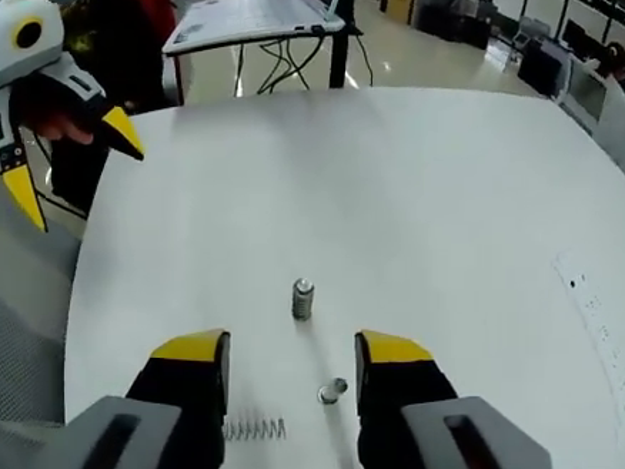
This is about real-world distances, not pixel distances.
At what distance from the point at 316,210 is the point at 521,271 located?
0.262 meters

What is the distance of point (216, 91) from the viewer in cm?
196.5

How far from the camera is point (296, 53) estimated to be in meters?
2.355

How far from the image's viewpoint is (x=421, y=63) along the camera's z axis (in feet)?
8.736

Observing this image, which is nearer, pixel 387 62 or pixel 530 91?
pixel 387 62

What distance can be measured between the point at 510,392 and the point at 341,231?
0.817ft

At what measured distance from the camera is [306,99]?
49.2 centimetres

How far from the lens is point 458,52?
326.0 centimetres

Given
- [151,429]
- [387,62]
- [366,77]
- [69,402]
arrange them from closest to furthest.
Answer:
[151,429]
[69,402]
[366,77]
[387,62]

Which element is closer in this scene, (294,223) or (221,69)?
(294,223)

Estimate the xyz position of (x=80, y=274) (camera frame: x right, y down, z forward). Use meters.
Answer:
(-0.248, 0.051, 0.255)

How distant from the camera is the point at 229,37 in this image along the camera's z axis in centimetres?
34.4

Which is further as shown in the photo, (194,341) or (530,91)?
(530,91)

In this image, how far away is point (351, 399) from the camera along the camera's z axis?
0.217 meters

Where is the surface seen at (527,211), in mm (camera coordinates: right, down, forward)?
(317, -24, 362)

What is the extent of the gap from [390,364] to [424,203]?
0.301 meters

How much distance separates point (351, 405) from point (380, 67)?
9.343ft

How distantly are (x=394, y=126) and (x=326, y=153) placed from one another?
146 mm

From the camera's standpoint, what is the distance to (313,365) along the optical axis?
0.234 m

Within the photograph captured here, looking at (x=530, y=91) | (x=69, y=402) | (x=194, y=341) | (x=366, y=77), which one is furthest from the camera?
(x=530, y=91)

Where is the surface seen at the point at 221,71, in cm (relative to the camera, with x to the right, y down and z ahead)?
(-75.3, -137.2, 220.8)

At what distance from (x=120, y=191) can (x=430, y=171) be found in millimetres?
418

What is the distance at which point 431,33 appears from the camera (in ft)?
12.197
